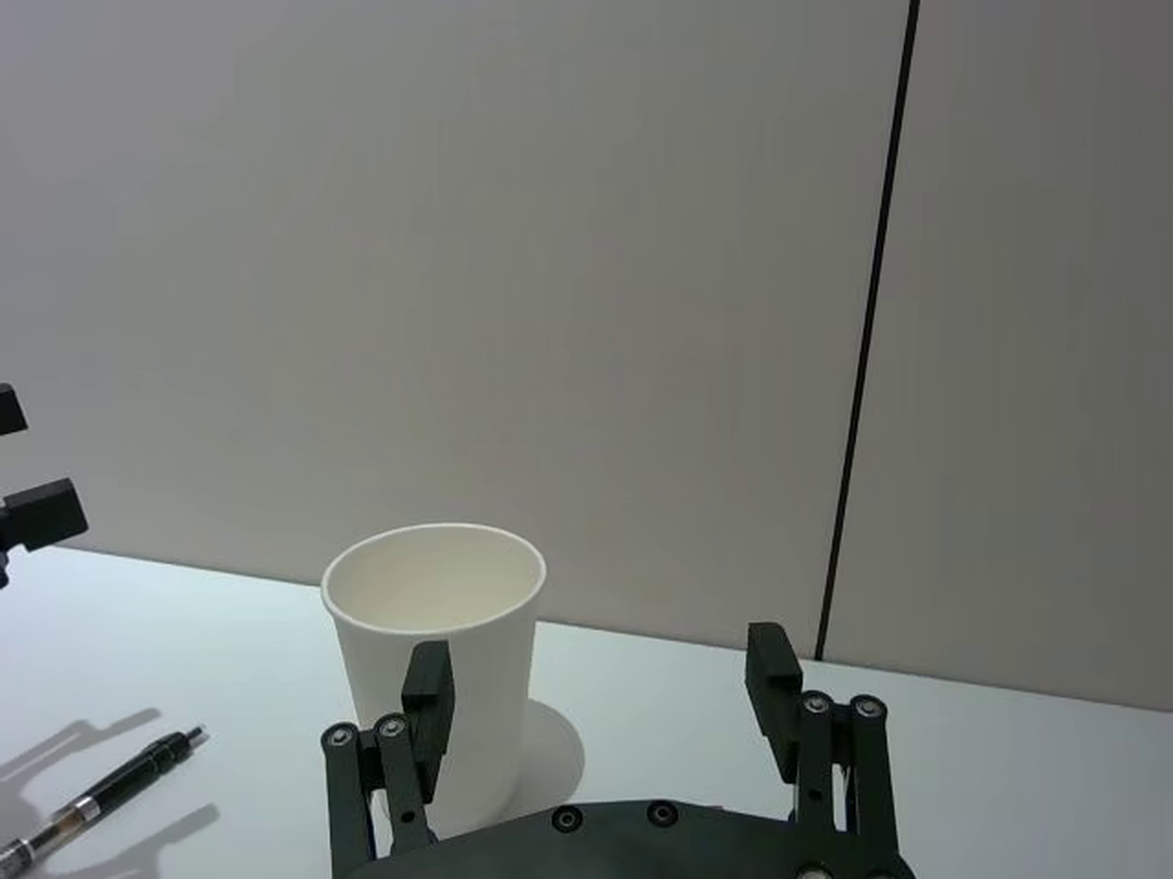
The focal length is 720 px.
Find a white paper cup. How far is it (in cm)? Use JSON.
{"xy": [462, 585], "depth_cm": 34.5}
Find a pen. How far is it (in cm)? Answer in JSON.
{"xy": [173, 749], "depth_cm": 34.9}
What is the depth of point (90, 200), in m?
0.439
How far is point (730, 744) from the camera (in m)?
0.361
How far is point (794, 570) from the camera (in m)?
0.411
